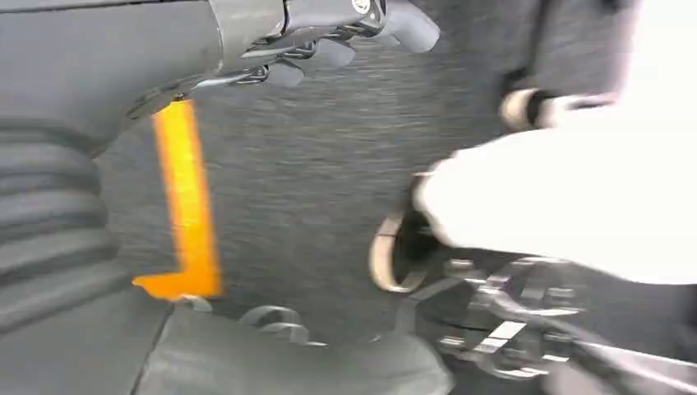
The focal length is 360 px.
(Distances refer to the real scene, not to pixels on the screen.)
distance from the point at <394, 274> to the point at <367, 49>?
47 centimetres
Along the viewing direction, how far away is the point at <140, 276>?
72 centimetres
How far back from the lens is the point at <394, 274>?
76 centimetres
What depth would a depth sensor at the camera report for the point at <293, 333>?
79 centimetres
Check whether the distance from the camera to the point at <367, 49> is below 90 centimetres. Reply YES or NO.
YES
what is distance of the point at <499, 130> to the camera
82 centimetres
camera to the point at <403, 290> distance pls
78 centimetres
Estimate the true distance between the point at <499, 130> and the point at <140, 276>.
84 centimetres
